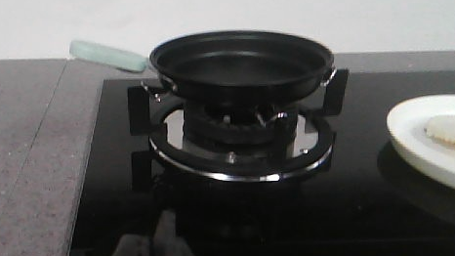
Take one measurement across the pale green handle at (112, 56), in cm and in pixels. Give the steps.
Real size: about 6.1 cm
Endpoints: (70, 46), (145, 65)
Apparent size = sqrt((145 - 70)^2 + (65 - 46)^2) = 77 px
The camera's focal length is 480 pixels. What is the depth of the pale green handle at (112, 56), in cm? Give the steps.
Distance from the camera = focal length * real size / apparent size = 480 * 6.1 / 77 = 38.0 cm
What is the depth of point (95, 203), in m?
0.39
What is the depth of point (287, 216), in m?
0.37
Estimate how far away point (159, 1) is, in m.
0.68
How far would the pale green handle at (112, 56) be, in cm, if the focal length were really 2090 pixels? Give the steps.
Distance from the camera = focal length * real size / apparent size = 2090 * 6.1 / 77 = 165.6 cm
